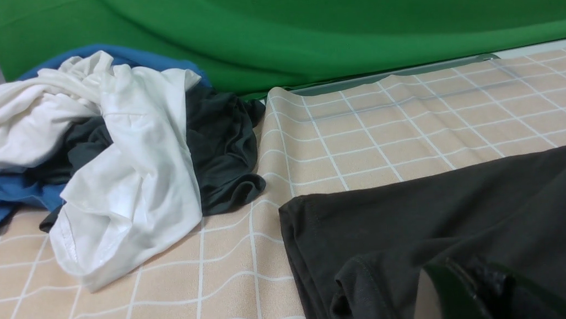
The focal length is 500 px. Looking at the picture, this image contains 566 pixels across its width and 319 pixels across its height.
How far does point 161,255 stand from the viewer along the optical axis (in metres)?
0.39

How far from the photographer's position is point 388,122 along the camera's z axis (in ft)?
1.74

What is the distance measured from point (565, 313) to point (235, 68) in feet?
1.88

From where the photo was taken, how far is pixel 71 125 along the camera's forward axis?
0.48 m

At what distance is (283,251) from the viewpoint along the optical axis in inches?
14.82

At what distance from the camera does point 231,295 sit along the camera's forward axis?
34.4 cm

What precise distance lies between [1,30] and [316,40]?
373 mm

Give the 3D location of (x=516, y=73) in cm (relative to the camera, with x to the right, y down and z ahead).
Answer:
(27.1, -10.0, 59.4)

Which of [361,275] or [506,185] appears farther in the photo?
[506,185]

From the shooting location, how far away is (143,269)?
0.38 meters

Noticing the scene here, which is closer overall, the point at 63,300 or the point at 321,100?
the point at 63,300

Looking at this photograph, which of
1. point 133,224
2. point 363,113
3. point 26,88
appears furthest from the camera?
point 363,113

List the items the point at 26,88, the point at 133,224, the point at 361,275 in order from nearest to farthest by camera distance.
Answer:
the point at 361,275 < the point at 133,224 < the point at 26,88

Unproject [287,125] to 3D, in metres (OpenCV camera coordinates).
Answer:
(0.005, -0.036, 0.533)

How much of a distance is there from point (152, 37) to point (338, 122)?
0.812 ft

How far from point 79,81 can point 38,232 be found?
0.15 m

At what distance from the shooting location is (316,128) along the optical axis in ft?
1.77

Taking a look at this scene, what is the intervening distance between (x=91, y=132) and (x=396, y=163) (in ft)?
0.96

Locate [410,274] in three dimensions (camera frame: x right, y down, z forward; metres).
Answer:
(0.084, 0.076, 0.329)

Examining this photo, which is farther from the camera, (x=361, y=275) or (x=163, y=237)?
(x=163, y=237)

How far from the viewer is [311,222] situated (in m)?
0.39

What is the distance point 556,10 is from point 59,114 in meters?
0.61

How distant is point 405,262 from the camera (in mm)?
341
